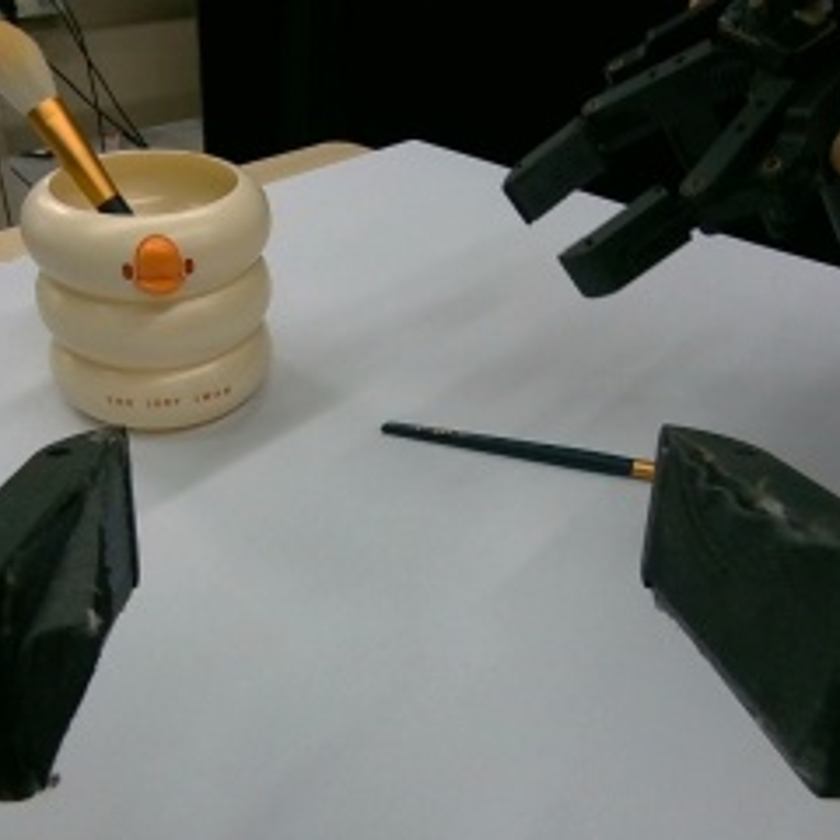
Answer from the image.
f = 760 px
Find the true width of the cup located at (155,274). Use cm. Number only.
9.8

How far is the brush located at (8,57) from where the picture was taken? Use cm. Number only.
30.4

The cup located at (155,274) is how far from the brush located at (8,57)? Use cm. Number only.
11.4

